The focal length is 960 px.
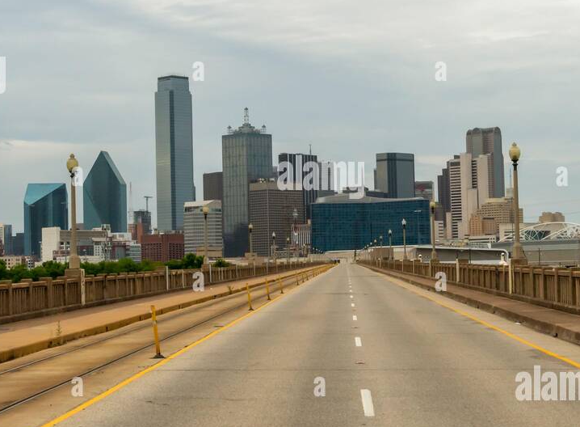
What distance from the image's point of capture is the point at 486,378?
52.8 ft

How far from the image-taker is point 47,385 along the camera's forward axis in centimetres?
1629

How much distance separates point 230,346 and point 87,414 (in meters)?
10.00

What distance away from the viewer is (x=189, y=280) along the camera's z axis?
2621 inches

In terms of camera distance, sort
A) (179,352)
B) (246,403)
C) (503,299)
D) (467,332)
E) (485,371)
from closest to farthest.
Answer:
(246,403) < (485,371) < (179,352) < (467,332) < (503,299)

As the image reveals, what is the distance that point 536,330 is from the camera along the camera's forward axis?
86.4 ft

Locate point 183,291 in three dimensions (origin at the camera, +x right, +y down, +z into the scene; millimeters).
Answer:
(-6556, 4827, 59670)

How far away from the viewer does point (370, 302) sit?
146 feet

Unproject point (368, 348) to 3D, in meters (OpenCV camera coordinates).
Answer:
(1.80, 3.09, 21.87)

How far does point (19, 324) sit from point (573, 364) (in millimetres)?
18113

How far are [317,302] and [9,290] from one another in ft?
57.4

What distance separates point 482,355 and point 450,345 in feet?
7.79

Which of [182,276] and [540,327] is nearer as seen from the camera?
[540,327]

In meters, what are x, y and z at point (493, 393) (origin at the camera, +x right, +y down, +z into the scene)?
(3.06, 2.70, 14.33)

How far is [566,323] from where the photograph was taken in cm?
2509

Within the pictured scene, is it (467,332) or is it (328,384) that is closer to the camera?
(328,384)

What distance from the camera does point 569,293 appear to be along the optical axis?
29360mm

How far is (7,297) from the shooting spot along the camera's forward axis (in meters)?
30.8

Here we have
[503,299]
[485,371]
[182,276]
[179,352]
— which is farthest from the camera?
[182,276]

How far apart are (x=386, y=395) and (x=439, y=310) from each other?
2310 centimetres

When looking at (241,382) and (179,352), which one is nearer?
(241,382)

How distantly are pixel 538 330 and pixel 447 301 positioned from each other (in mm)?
18504

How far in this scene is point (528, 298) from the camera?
1415 inches
